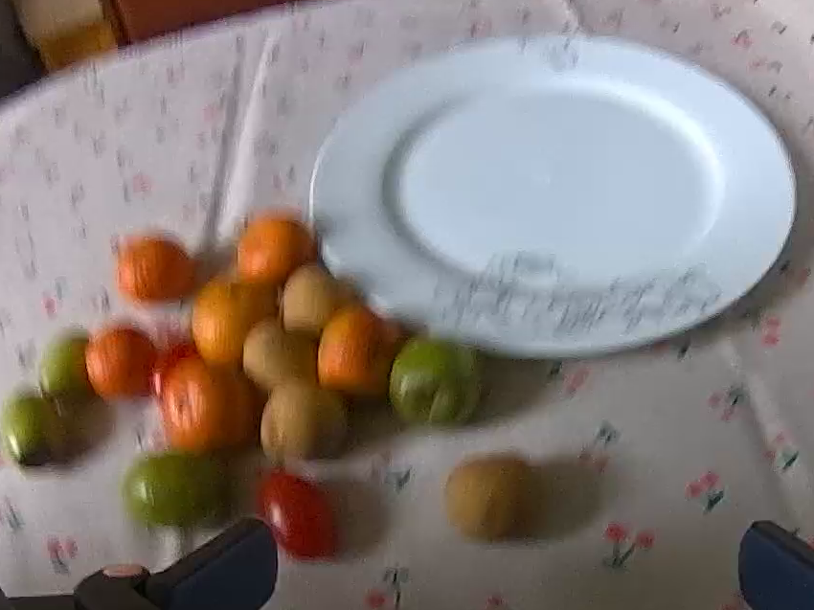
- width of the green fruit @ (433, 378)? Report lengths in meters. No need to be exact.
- 0.03m, roughly.
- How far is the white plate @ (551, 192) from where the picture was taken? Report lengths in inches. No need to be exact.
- It's roughly 12in from the lens.
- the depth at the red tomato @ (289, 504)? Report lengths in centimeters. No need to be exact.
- Roughly 20cm from the viewpoint.
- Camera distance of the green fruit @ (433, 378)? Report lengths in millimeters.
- It's 216mm away.
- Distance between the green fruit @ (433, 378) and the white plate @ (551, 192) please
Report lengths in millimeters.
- ~116mm
